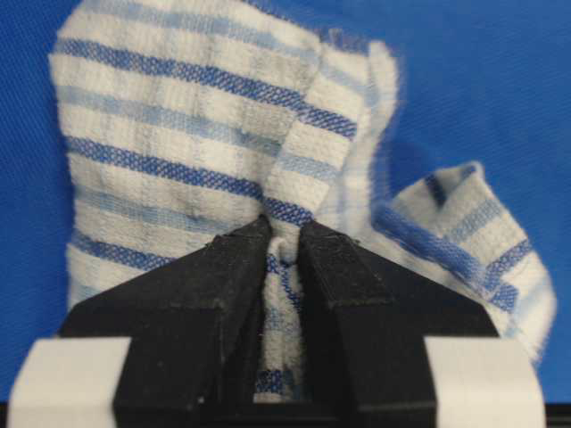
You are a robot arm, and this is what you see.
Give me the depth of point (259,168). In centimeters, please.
14.7 cm, roughly.
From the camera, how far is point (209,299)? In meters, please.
Depth: 0.097 m.
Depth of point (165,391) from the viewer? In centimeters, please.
7.3 cm, roughly.
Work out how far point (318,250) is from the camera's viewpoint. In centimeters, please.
Close to 12.7 cm.
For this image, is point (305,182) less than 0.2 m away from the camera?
yes
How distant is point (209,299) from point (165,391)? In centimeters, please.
2.6 cm or so.
